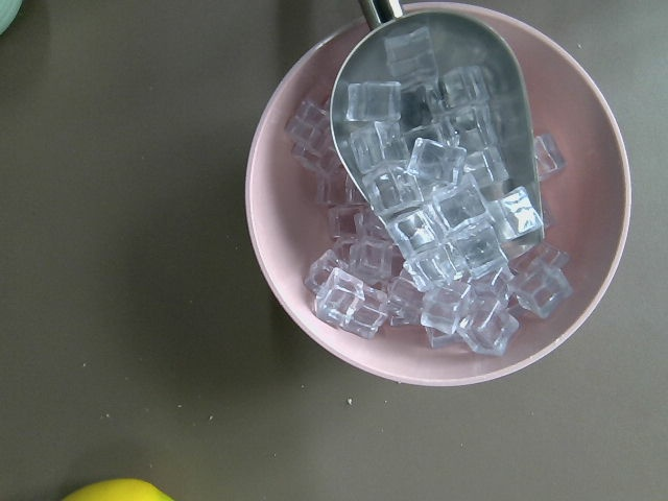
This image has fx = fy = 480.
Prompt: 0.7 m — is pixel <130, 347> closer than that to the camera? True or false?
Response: True

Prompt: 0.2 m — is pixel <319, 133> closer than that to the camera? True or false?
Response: False

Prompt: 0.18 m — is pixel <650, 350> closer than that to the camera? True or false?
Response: False

